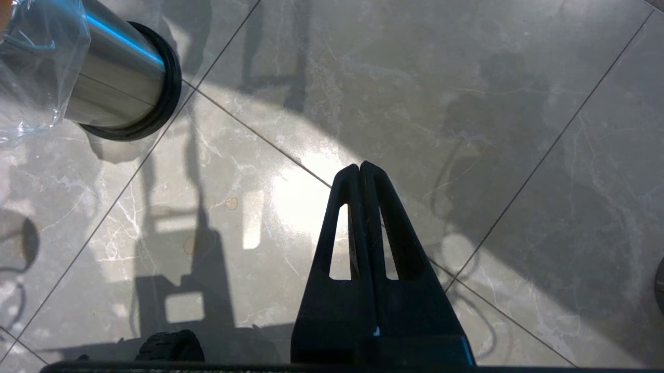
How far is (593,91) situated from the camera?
582mm

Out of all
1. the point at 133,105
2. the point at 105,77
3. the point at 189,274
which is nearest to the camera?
the point at 105,77

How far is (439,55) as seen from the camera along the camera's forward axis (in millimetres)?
596

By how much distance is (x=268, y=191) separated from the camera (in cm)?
61.1

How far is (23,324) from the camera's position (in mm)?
630

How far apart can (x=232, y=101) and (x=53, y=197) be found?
1.297ft

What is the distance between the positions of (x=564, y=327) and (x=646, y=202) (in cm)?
26.1

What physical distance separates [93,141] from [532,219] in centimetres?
82.7

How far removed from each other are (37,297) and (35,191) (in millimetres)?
203

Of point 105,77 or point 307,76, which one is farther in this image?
point 307,76

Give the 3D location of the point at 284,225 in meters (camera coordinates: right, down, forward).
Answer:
(-0.094, 0.065, 0.608)

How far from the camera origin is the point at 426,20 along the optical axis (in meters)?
0.599

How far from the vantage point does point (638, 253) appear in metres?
0.576

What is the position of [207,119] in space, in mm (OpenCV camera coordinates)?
(-239, -131, 619)

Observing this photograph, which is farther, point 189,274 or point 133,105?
point 189,274

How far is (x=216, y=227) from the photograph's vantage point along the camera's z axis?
61.5 centimetres

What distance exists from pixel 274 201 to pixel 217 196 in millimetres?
108

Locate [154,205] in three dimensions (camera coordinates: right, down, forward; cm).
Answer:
(-34.1, 3.0, 62.2)

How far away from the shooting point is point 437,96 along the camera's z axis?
0.595m

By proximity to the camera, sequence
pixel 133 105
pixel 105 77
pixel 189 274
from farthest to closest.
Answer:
pixel 189 274, pixel 133 105, pixel 105 77

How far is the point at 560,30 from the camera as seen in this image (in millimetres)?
585

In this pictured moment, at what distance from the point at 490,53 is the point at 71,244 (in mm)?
860
